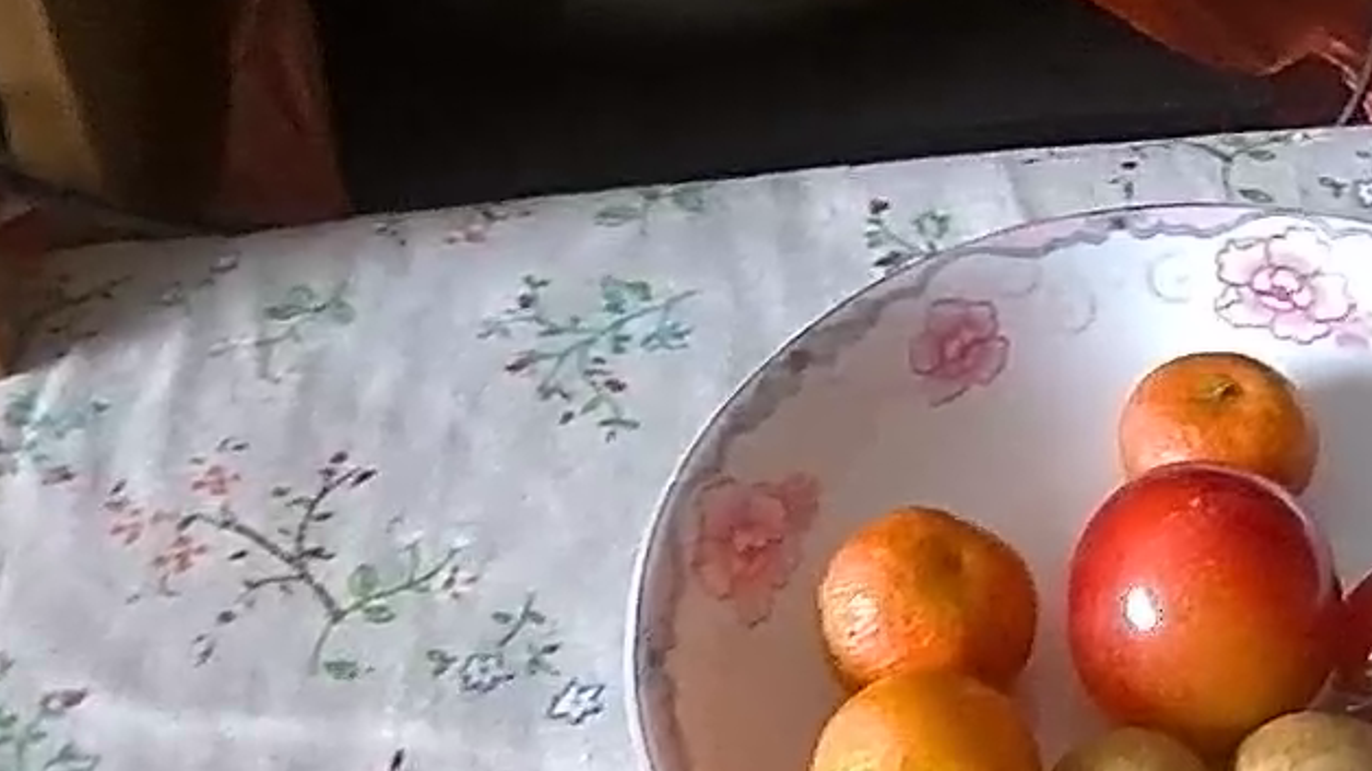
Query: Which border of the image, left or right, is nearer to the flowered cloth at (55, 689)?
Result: Left
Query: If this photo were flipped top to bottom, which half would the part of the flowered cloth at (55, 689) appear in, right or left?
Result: Left
